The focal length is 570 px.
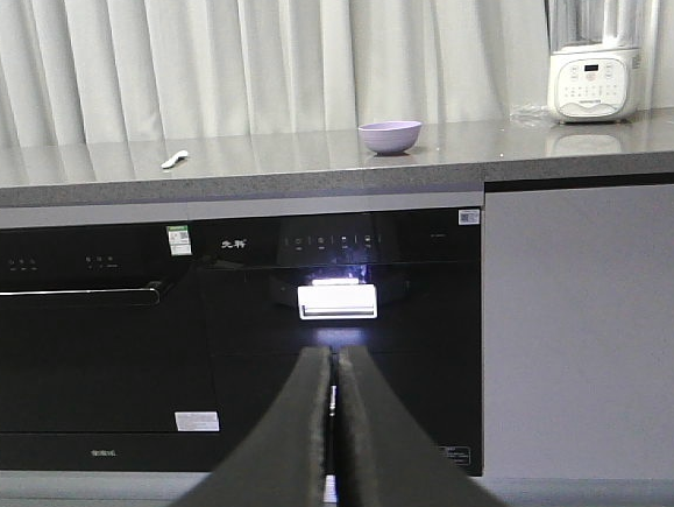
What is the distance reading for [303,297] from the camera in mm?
1159

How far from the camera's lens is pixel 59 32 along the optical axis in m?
1.707

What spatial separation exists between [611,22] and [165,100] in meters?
1.190

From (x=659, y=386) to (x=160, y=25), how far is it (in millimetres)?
1550

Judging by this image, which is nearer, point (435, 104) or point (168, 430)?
point (168, 430)

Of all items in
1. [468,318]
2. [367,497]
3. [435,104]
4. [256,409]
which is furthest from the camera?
[435,104]

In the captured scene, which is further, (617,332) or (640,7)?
(640,7)

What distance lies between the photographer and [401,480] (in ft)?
0.237

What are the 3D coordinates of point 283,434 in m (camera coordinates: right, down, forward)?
(-0.008, 0.026, 0.085)

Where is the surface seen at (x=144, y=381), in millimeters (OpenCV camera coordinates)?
(-421, 281, 1277)

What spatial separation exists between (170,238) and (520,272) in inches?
27.26

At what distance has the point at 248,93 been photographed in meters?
1.655

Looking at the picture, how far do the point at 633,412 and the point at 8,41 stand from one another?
193.8cm

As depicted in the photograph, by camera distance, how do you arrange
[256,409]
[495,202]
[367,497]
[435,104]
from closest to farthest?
[367,497], [495,202], [256,409], [435,104]

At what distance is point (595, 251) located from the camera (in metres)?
1.100

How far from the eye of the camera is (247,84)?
1645 millimetres

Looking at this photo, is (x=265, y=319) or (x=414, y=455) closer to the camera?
(x=414, y=455)

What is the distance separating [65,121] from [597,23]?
58.53 inches

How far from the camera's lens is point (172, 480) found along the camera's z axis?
4.560 feet

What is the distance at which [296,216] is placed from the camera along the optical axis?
1.101 meters

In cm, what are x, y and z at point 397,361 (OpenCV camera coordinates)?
(12.8, 23.0, 123.1)

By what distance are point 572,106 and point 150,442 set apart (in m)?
1.251

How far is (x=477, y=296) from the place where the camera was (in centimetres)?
116.2
